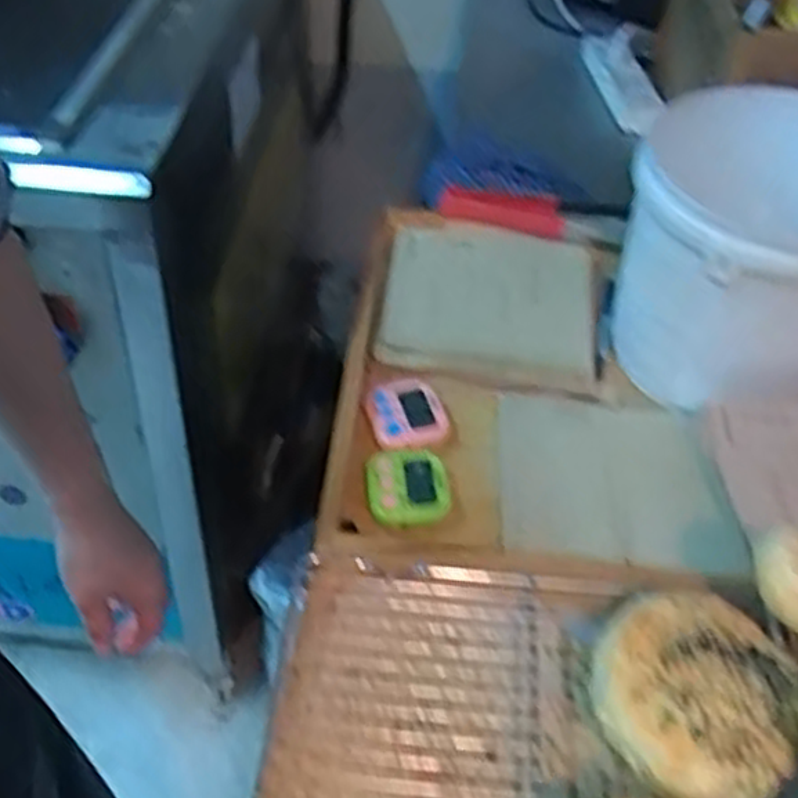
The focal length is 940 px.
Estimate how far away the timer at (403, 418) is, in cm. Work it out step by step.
Opposite edges: (366, 413), (448, 414)
Real size ≈ 6.4 cm
Size in the image = √((448 − 366)² + (414 − 413)²) = 82 px
Distance from the camera = focal length × real size / size in the image = 940 × 6.4 / 82 = 73.4 cm
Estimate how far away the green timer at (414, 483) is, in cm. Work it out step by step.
Opposite edges: (366, 488), (451, 488)
Real size ≈ 6.3 cm
Size in the image = 451 − 366 = 85 px
Distance from the camera = focal length × real size / size in the image = 940 × 6.3 / 85 = 69.7 cm
